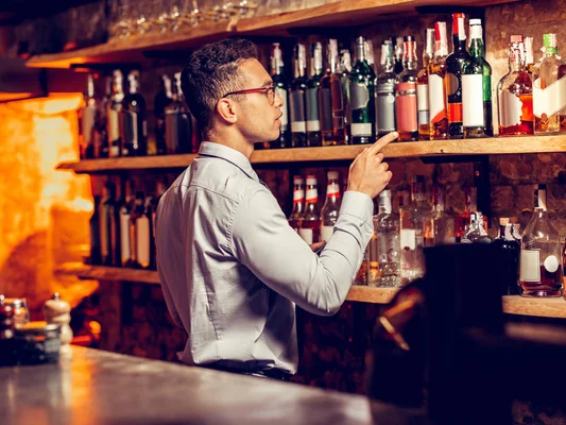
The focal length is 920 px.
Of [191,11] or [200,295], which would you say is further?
[191,11]

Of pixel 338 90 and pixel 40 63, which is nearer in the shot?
pixel 338 90

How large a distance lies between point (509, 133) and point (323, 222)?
73cm

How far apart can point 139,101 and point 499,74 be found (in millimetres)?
1529

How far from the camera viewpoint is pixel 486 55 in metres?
2.73

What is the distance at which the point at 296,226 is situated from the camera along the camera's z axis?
3.04m

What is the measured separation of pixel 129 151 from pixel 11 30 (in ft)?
5.03

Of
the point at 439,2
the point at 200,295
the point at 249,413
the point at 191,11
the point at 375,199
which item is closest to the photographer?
the point at 249,413

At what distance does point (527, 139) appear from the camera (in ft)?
7.63

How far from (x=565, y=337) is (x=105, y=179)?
3.13m

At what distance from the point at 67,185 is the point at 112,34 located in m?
0.87

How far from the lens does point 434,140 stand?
2.52 meters

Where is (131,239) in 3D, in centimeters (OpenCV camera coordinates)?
(-60, 11, 362)

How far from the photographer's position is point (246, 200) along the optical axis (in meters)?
2.04

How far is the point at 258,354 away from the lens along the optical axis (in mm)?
2124

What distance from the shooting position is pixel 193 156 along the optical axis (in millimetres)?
3203

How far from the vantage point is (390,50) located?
107 inches

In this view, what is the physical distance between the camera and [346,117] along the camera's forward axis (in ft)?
9.22

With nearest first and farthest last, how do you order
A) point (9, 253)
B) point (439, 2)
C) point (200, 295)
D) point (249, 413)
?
point (249, 413) < point (200, 295) < point (439, 2) < point (9, 253)

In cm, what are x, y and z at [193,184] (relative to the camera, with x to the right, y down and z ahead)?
(-21, -7, 216)

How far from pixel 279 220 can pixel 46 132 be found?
9.16 ft

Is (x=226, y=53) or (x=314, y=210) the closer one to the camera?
(x=226, y=53)

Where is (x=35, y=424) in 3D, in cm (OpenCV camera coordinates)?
(-35, 30, 130)
